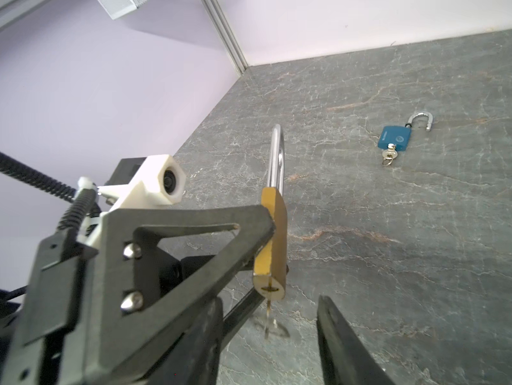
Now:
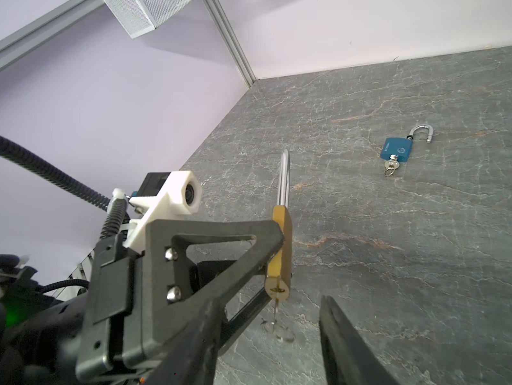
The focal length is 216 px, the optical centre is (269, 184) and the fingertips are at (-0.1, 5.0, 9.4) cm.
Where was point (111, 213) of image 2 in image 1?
[73, 205]
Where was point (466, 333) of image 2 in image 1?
[467, 330]
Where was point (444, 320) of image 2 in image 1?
[444, 316]
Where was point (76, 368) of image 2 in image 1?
out of view
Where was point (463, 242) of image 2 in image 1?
[464, 234]
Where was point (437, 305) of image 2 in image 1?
[437, 300]
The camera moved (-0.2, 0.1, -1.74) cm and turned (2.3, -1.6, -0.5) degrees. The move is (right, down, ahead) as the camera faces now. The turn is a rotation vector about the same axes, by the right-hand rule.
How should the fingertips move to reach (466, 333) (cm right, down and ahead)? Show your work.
Match in image 1: (467, 330)
Lens distortion: small
Corrected for the turn = (467, 330) rotated by (-2.3, 1.6, 0.5) degrees = (483, 349)
Parallax in x = 483 − 466 = 17 px
Pixels from centre = 483 − 269 = 214 px
Depth = (focal length × move right − pixels from centre × move ahead) ÷ parallax = (216 × (-0.2) − 214 × (-1.74)) ÷ 17 = (-43.2 − (-372.36)) ÷ 17 = 329.16 ÷ 17 = 19.4 cm
Right of the camera ≈ 17.7 cm
Down from the camera ≈ 12.5 cm
Offset = (right, down, depth) − fingertips = (17.7, 12.5, 19.4) − (-0.1, 5.0, 9.4) = (17.8, 7.5, 10.0) cm
Between the fingers? no
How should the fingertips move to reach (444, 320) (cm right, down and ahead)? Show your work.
Match in image 1: (444, 316)
Lens distortion: small
Corrected for the turn = (444, 316) rotated by (-2.3, 1.6, 0.5) degrees = (458, 333)
Parallax in x = 458 − 444 = 14 px
Pixels from centre = 458 − 269 = 189 px
Depth = (focal length × move right − pixels from centre × move ahead) ÷ parallax = (216 × (-0.2) − 189 × (-1.74)) ÷ 14 = (-43.2 − (-328.86)) ÷ 14 = 285.66 ÷ 14 = 20.4 cm
Right of the camera ≈ 16.5 cm
Down from the camera ≈ 12.0 cm
Offset = (right, down, depth) − fingertips = (16.5, 12.0, 20.4) − (-0.1, 5.0, 9.4) = (16.6, 7.0, 11.0) cm
Between the fingers? no
